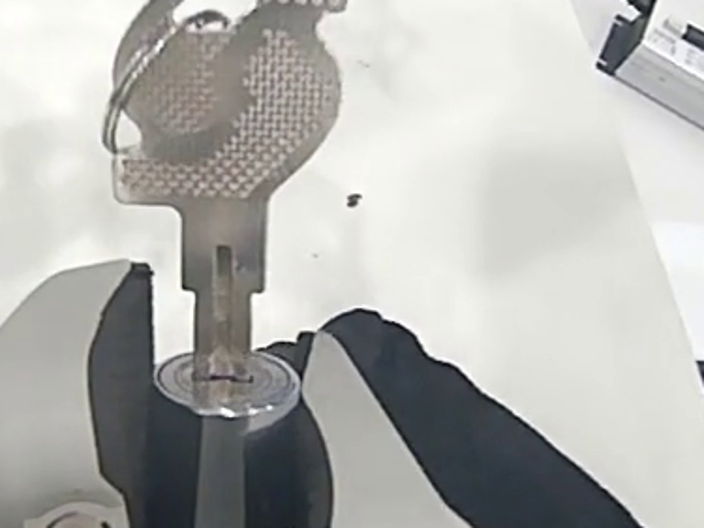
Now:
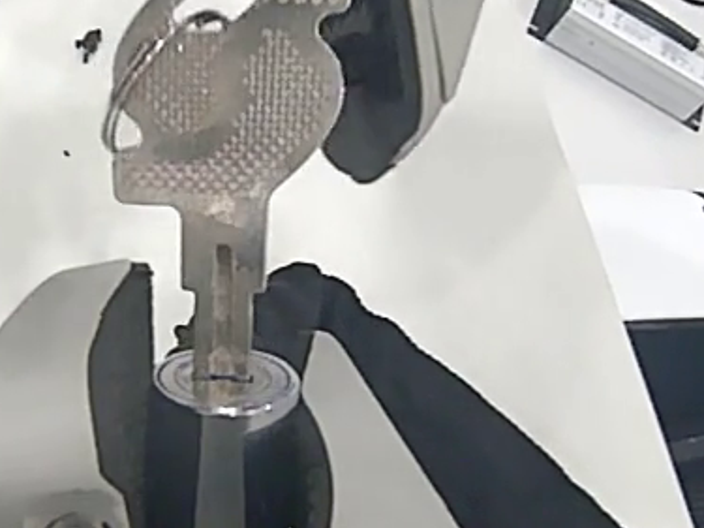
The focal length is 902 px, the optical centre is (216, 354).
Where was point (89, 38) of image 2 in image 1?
hidden
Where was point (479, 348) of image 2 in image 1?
[550, 386]
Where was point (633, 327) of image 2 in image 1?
out of view
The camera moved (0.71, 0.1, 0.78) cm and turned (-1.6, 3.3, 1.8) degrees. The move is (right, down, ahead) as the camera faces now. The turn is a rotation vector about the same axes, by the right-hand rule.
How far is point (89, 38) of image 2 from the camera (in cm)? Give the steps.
Same point in image 1: hidden, so can't triangulate
Estimated depth ≈ 29.7 cm
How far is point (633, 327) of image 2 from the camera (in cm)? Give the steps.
Same point in image 1: out of view, so can't triangulate
Estimated depth ≈ 62.5 cm
